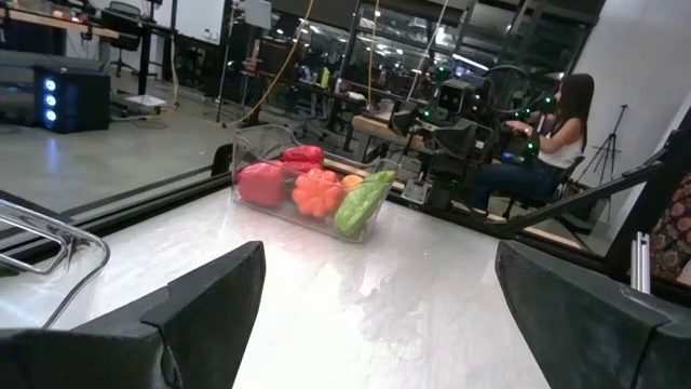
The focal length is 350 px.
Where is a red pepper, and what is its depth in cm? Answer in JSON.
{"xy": [260, 177], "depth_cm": 54.0}
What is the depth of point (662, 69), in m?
4.20
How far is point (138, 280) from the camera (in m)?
0.34
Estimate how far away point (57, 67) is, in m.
2.83
